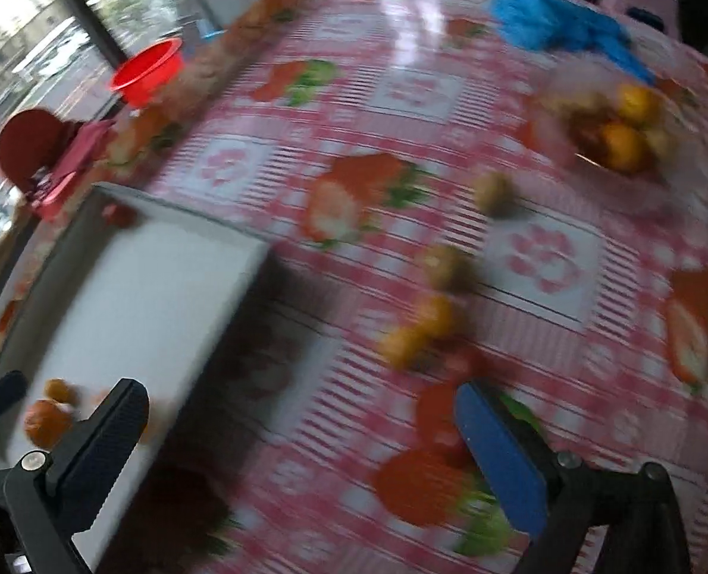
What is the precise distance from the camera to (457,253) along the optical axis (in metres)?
0.182

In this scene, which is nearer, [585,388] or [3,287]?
[585,388]

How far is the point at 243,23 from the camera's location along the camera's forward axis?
0.352 m

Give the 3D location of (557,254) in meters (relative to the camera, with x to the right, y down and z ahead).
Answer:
(0.122, -0.018, 0.193)

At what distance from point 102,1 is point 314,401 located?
1.986 metres

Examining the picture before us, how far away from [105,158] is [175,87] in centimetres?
11.1

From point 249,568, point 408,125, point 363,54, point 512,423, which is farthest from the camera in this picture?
point 363,54

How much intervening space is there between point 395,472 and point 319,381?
0.064m

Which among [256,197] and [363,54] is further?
[363,54]

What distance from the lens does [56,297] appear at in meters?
0.252

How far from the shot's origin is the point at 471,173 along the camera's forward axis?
0.750ft

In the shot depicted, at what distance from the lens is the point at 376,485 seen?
163 mm

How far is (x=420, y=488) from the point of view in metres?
0.158

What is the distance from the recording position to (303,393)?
0.190 metres

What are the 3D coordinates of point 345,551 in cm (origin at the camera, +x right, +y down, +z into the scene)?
(0.1, 13.3, 14.9)

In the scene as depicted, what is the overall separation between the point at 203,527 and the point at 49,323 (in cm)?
23.3

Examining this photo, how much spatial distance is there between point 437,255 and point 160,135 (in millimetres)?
306

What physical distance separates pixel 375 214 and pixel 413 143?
0.068 m

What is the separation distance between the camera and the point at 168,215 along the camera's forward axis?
240mm

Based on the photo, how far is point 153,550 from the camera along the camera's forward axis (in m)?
0.158

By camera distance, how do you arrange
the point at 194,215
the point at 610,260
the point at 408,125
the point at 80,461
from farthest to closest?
the point at 408,125 → the point at 194,215 → the point at 610,260 → the point at 80,461

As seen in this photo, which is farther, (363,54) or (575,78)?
(363,54)

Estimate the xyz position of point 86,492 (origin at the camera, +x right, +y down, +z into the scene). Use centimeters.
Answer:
(-5.9, 4.9, 5.7)
